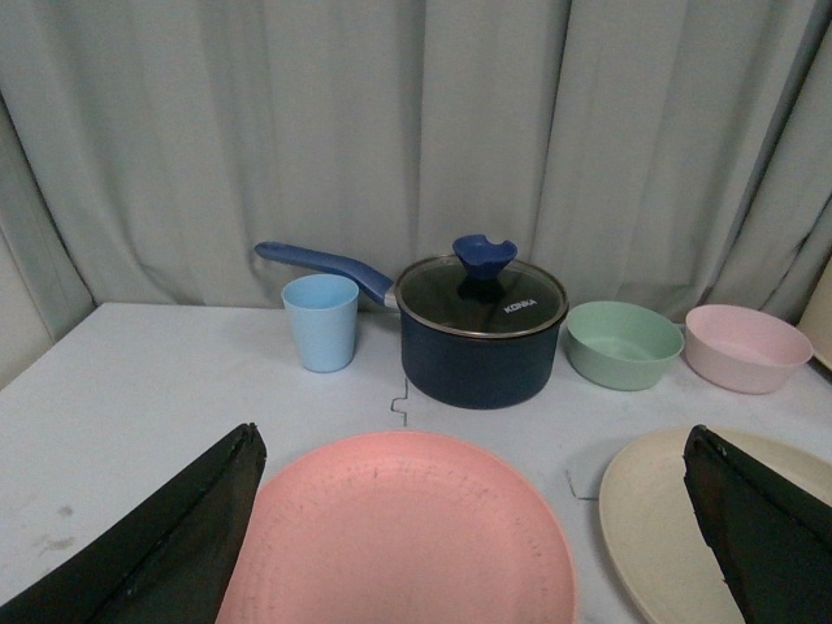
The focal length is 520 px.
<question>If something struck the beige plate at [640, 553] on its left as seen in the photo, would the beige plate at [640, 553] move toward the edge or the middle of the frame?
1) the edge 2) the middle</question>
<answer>1)</answer>
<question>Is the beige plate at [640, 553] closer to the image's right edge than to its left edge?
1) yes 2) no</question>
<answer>1)</answer>
